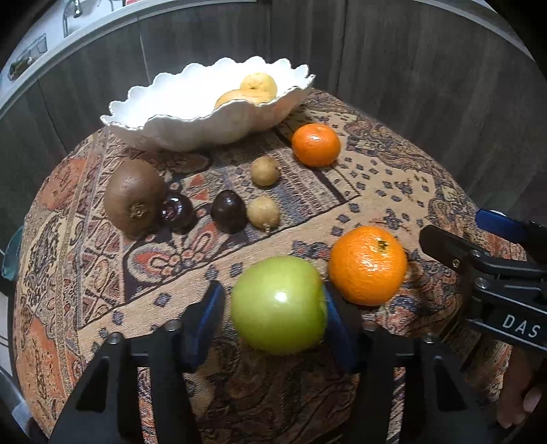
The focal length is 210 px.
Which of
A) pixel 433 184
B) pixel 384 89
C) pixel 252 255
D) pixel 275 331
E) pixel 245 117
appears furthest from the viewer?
pixel 384 89

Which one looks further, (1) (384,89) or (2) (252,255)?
(1) (384,89)

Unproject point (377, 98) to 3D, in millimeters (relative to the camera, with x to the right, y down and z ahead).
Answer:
(229, -287, 342)

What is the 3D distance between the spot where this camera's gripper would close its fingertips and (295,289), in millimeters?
48

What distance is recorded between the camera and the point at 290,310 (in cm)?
8.0

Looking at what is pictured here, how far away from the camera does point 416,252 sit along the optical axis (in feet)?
0.448

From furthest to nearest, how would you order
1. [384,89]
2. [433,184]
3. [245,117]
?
1. [384,89]
2. [433,184]
3. [245,117]

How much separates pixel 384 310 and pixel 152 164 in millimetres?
258

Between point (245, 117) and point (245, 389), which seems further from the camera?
point (245, 117)

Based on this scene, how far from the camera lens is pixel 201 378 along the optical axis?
9.0 centimetres

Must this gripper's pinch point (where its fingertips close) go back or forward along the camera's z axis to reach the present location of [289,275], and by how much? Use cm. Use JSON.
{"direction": "back", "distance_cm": 4.1}

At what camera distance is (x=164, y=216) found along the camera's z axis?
5.52 inches

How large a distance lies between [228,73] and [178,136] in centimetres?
24.9

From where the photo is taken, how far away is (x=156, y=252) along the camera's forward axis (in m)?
0.138

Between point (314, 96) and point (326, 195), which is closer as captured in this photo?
point (326, 195)

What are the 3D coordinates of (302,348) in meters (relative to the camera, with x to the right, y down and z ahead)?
(0.014, 0.052, 0.083)

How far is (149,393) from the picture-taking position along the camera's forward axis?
0.080m

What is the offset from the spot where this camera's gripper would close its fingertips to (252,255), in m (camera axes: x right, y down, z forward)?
(-0.012, -0.019, 0.008)

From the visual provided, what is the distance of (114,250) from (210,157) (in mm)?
132

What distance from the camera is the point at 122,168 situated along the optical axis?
12.9 cm

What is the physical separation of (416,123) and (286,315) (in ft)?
1.382

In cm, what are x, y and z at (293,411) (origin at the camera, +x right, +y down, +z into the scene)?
(1.2, 9.5, 8.1)

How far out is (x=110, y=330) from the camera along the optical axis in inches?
3.93

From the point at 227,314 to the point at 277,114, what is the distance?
0.180 meters

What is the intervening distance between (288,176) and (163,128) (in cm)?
11.9

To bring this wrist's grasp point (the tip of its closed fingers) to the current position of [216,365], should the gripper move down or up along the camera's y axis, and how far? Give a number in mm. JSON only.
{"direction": "down", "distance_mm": 39}

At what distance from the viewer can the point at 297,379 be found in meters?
0.092
